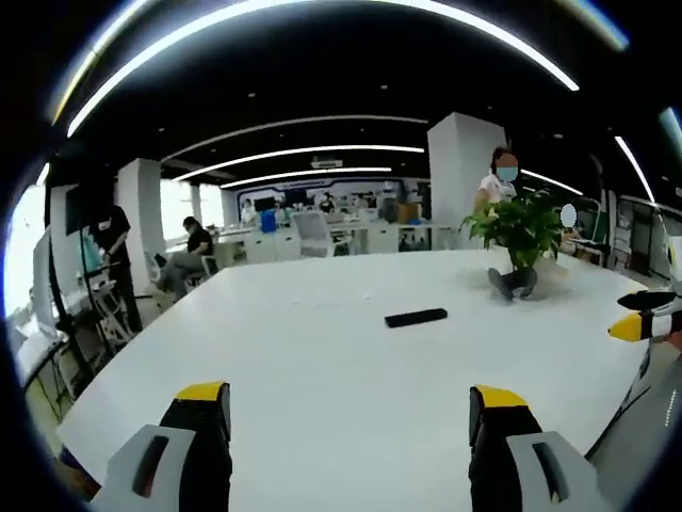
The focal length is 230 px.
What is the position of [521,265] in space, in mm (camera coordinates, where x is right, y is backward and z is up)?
(536, -569, 27)

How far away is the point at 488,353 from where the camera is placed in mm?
343

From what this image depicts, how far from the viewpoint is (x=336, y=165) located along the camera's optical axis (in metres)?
4.619

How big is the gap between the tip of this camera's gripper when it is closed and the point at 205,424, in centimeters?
8.6

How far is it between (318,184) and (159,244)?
3517 mm

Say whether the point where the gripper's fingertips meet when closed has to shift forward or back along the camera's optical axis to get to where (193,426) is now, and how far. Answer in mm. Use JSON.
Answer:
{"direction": "back", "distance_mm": 69}

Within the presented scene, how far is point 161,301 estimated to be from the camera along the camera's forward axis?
1.953 metres

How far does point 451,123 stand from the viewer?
2.386m

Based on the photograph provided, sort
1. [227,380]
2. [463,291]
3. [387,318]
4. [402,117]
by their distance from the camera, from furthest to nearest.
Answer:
[402,117], [463,291], [387,318], [227,380]

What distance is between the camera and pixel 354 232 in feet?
9.295

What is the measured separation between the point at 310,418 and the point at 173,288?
2.572 metres

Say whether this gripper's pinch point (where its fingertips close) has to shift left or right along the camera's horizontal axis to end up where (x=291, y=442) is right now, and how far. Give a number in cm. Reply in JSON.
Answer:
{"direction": "left", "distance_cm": 7.2}

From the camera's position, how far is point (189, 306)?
2.002 feet

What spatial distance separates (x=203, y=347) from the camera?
40.0 cm

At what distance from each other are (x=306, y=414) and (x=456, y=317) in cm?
39.4

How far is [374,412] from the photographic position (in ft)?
0.853

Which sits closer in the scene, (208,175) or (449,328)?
(449,328)

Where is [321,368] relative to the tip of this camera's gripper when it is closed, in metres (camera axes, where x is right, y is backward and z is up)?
(-0.051, -0.232, -0.110)

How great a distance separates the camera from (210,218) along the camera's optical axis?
4.357 m

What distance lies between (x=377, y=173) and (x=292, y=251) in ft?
10.509

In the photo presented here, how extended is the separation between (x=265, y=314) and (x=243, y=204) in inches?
201.70

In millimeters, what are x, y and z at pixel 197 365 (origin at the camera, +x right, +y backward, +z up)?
(-304, -339, -180)

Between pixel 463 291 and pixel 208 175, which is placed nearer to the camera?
pixel 463 291

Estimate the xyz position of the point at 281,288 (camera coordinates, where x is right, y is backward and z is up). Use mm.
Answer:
(-241, -741, -51)

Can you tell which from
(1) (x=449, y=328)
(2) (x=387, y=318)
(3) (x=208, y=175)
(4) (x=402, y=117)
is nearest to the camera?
(1) (x=449, y=328)

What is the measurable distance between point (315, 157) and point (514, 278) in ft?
16.489
